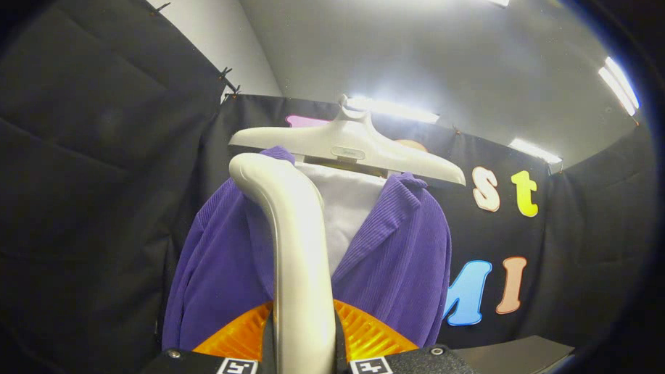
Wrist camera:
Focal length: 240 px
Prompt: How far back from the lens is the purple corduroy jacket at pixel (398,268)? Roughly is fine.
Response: 10 inches.

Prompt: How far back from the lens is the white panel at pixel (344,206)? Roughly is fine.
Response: 13 inches.

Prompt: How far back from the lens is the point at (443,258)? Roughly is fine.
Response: 11 inches.

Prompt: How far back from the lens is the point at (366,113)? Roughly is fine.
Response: 16 inches.

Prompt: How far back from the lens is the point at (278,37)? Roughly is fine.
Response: 88 inches.

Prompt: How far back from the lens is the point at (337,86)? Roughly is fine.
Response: 122 inches.

